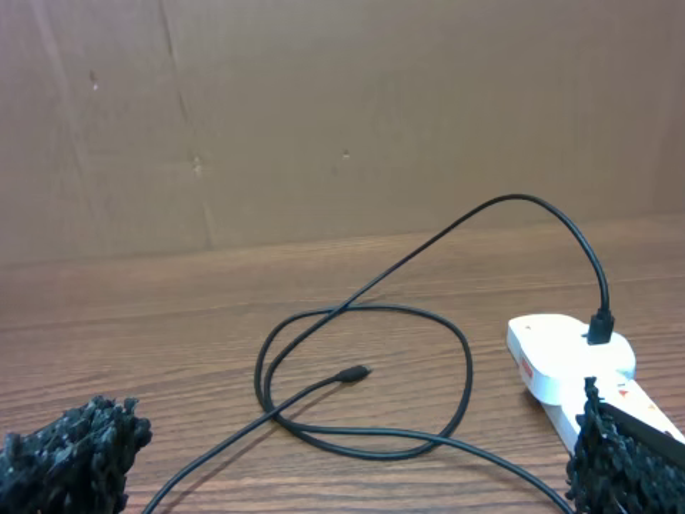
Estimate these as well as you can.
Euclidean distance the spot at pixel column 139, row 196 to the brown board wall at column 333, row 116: 27.5 cm
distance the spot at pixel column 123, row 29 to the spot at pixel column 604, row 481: 61.9 cm
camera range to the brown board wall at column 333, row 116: 57.3 cm
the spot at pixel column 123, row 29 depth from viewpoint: 53.4 cm
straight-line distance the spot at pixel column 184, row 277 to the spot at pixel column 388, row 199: 27.7 cm
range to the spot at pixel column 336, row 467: 30.3 cm
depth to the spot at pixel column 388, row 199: 61.5 cm
